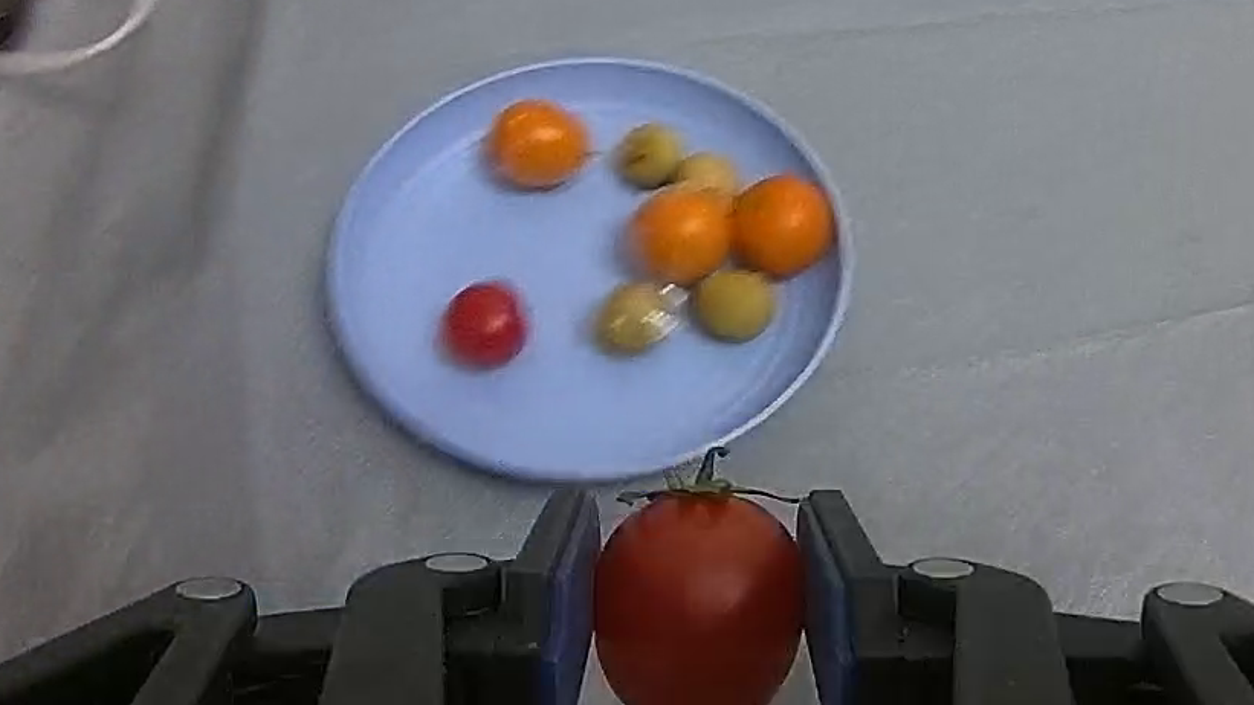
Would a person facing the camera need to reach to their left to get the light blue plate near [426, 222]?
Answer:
no
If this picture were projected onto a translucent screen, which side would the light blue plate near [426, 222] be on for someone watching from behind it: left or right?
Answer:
right
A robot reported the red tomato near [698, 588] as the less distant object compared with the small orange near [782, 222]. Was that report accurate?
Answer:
yes
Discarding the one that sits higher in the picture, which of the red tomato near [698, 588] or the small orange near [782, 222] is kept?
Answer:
the red tomato
